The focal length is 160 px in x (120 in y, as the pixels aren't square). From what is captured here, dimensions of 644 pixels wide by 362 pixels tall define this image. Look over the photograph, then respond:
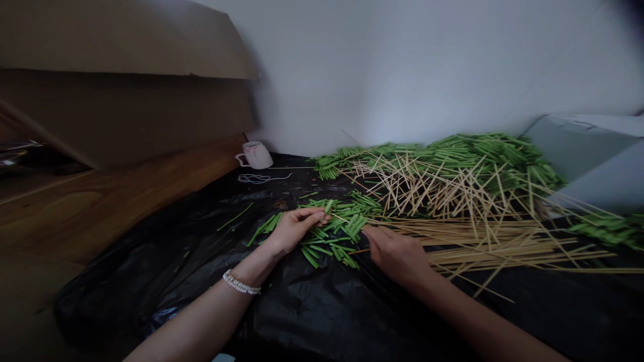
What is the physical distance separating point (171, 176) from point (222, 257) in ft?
0.991

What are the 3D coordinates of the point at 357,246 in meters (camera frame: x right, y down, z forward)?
(0.059, 0.163, 0.307)

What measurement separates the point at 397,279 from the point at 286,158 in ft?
2.005

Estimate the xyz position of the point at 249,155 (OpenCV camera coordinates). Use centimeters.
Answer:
(-28.2, -13.4, 56.5)

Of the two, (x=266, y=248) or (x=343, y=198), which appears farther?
(x=343, y=198)

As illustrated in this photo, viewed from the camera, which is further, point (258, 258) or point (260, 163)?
point (260, 163)

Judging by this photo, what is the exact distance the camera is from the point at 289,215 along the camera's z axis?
293mm

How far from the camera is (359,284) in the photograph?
25.3 cm

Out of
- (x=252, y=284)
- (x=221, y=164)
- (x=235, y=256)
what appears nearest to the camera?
(x=252, y=284)

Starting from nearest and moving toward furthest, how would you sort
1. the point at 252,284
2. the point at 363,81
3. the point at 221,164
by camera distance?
1. the point at 252,284
2. the point at 363,81
3. the point at 221,164

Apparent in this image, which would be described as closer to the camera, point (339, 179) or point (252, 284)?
point (252, 284)

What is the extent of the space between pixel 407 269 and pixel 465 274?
0.428 ft

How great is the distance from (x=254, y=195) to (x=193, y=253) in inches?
8.36

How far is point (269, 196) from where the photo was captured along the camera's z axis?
1.529 ft

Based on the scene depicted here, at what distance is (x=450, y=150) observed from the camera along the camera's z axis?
0.359m

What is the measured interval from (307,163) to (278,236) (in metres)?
0.430

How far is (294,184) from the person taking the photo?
1.688 feet

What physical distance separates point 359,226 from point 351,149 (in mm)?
374

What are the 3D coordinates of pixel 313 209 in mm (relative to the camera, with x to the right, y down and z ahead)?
(-28, 67, 309)

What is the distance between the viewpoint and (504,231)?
1.036 feet

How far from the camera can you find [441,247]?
30.5 centimetres

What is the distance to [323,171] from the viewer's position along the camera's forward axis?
543mm

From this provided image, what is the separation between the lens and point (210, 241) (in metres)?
0.341
